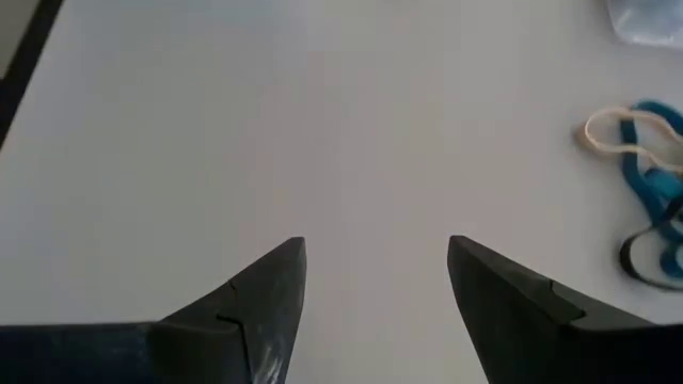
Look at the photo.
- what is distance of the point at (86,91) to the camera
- 304 mm
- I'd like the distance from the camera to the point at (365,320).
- 255 mm
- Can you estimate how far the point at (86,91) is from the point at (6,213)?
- 118 mm
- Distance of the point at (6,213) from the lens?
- 261 mm
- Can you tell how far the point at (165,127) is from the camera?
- 298 mm
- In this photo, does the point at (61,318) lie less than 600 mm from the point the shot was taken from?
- yes
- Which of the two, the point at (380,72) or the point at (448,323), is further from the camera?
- the point at (380,72)
